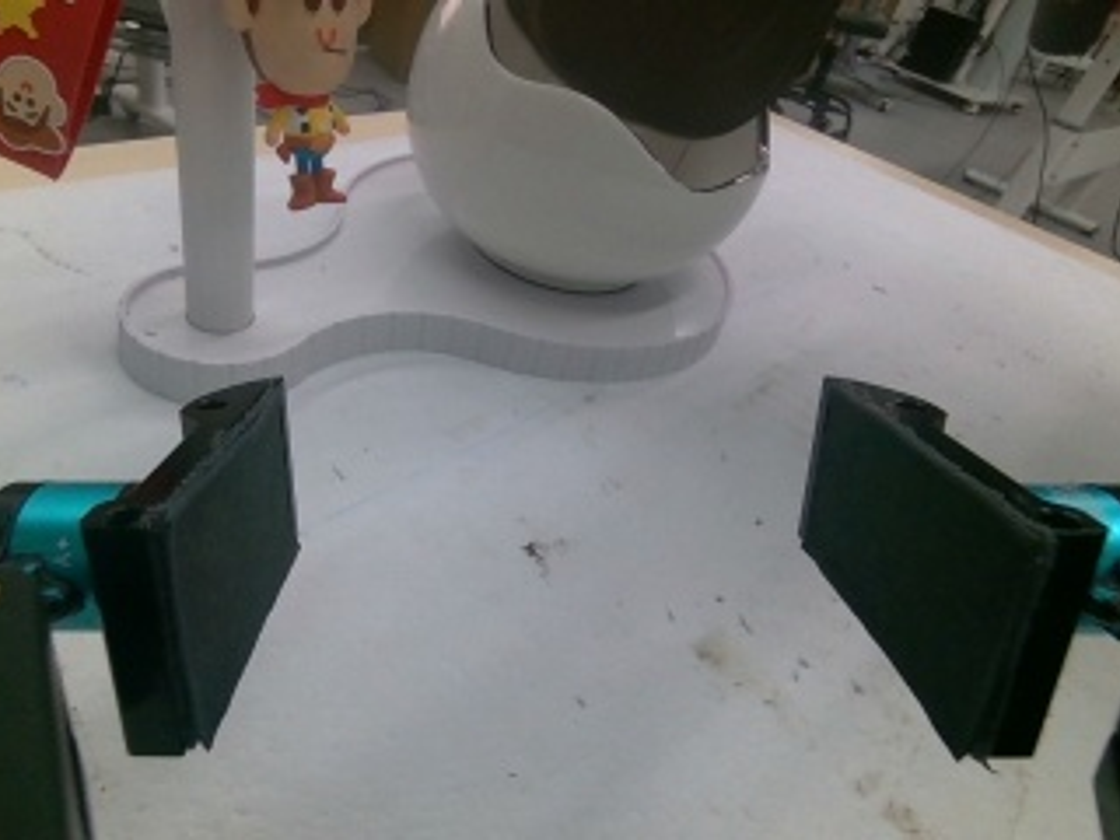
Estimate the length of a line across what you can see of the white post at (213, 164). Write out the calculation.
Actual size ≈ 1.9 cm
Edges: (180, 167), (253, 162)
Apparent size = sqrt((253 - 180)^2 + (167 - 162)^2) = 73 px
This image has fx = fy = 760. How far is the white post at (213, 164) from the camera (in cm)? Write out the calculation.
Depth = focal length * actual size / apparent size = 760 * 1.9 / 73 = 19.8 cm
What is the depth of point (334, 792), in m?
0.146
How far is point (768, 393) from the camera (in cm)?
29.1
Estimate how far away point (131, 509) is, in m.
0.071
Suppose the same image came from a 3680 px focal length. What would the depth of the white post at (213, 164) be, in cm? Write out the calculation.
Depth = focal length * actual size / apparent size = 3680 * 1.9 / 73 = 95.8 cm
